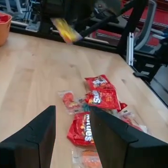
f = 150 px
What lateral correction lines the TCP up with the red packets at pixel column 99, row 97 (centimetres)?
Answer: Around 6.8cm to the right.
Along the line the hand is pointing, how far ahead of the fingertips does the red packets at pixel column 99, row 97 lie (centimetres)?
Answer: Still 19.7cm.
